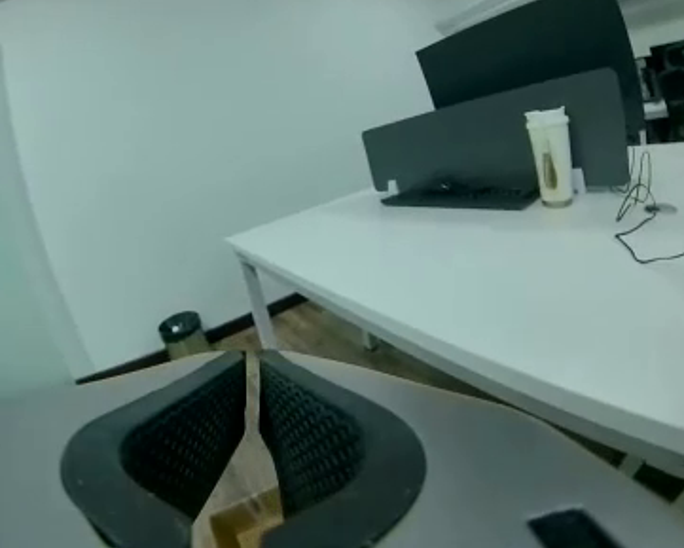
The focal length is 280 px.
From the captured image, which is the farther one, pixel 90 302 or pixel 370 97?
pixel 370 97

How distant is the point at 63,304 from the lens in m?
1.121

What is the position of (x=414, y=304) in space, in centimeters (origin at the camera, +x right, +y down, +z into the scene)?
(9.5, 4.1, 39.7)

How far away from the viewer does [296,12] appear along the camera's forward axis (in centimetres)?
154.9

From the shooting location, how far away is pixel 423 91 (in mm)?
2414

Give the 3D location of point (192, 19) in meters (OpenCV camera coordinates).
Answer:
(-0.844, -1.552, 1.152)

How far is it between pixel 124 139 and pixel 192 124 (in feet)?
1.338

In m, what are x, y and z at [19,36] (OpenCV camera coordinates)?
(-1.705, -1.236, 0.560)

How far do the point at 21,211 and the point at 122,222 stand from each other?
56.5 centimetres

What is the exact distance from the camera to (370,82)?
6.653 ft

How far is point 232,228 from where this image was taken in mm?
1617

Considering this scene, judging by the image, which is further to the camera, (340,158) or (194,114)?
(340,158)

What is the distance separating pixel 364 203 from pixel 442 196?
305 mm

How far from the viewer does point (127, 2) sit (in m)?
0.885

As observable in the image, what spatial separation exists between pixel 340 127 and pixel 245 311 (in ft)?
4.770

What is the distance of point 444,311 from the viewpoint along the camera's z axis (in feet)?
1.210

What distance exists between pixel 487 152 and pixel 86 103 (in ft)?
6.025

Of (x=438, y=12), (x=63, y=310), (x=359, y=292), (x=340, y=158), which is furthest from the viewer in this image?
(x=438, y=12)

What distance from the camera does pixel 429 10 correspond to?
7.834 feet

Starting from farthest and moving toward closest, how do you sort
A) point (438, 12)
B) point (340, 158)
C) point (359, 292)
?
point (438, 12) > point (340, 158) > point (359, 292)

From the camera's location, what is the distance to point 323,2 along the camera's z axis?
1.659 metres

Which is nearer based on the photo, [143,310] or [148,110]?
[148,110]

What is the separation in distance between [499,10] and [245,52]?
8.593ft
